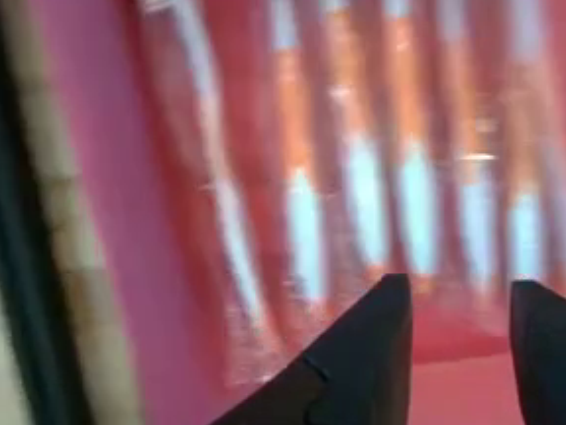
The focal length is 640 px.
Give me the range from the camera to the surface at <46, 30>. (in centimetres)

It's 23.2 centimetres away.

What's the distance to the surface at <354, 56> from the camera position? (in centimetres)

Roughly 25.6 centimetres.

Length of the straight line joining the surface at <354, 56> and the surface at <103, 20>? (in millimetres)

~97 millimetres

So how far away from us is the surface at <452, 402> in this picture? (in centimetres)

It's 29.5 centimetres away.

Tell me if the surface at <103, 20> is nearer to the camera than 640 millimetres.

yes

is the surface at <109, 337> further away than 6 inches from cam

yes

